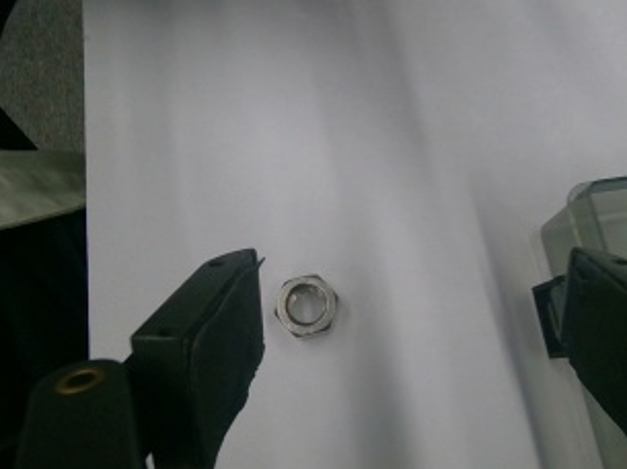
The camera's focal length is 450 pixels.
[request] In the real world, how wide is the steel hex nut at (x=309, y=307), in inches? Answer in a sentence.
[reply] For the steel hex nut at (x=309, y=307), the width is 0.8 inches.
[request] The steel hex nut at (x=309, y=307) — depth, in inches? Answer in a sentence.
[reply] From the viewpoint of this photo, the steel hex nut at (x=309, y=307) is 6.7 inches away.
